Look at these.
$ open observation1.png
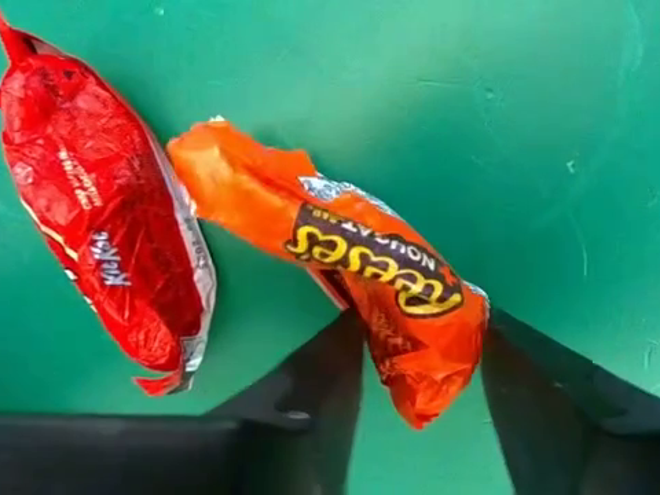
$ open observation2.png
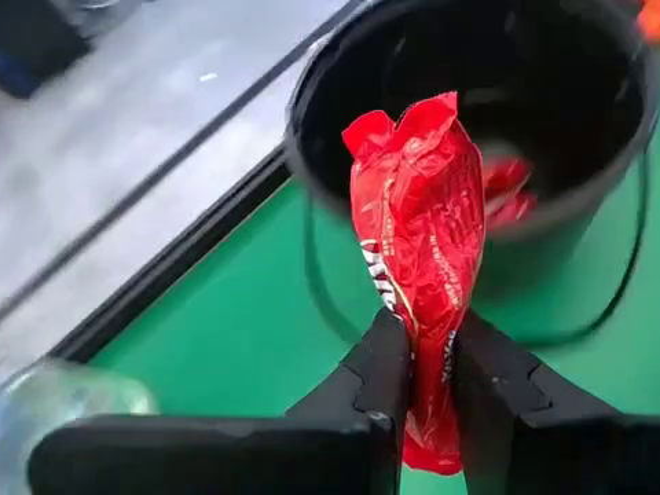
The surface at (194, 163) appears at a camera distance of 69.2in.
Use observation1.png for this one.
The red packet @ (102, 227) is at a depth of 3.7in.
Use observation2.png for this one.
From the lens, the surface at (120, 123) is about 80.6in away.
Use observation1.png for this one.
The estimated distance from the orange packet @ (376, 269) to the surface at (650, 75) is 2.8in.
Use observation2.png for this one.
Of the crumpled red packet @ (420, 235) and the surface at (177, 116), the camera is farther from the surface at (177, 116).
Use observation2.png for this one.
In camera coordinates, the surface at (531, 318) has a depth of 11.0in.
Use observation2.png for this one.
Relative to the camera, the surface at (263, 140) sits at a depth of 67.1in.
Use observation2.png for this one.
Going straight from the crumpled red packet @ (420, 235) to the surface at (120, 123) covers 88.2in.
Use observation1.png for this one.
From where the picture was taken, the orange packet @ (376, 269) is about 3.2in away.
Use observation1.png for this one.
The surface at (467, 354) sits 3.5in from the camera.
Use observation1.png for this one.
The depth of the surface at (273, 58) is 4.0in.
